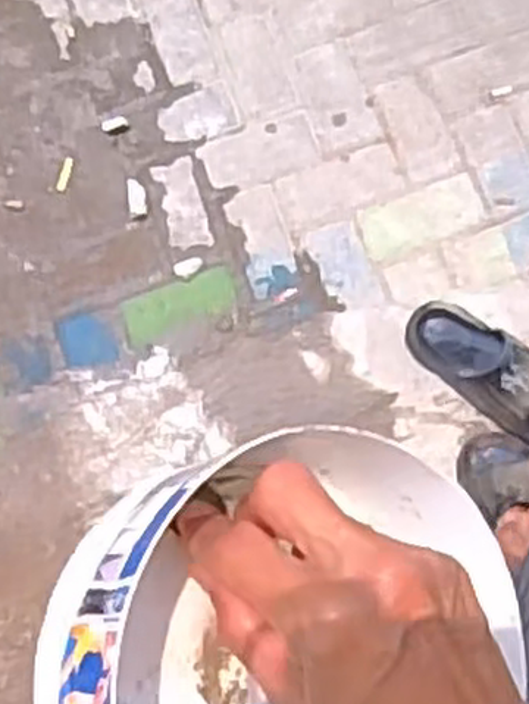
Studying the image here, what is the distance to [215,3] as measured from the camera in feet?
6.124

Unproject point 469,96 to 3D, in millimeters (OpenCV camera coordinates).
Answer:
(359, -446, 1788)

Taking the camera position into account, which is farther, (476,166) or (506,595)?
(476,166)

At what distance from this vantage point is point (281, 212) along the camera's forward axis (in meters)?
1.750

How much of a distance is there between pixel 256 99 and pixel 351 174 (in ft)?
0.730

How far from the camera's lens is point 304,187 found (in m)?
1.758

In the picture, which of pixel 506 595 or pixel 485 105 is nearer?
pixel 506 595

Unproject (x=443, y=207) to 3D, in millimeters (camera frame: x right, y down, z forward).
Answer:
(305, -245, 1739)

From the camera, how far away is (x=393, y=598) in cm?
33.1

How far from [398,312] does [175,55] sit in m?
0.619

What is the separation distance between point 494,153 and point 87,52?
0.744 meters

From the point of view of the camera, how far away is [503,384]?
152.8 centimetres

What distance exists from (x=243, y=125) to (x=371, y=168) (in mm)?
239

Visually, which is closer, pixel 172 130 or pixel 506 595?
pixel 506 595

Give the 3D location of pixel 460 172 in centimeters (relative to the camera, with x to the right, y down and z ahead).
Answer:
(33.6, -30.6, 174.8)

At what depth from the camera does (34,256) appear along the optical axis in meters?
1.799

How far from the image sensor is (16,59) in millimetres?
1893

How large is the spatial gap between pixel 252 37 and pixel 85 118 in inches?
12.81

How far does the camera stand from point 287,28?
6.038 ft

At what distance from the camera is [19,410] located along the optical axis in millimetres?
1735

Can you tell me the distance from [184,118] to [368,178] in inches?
13.50
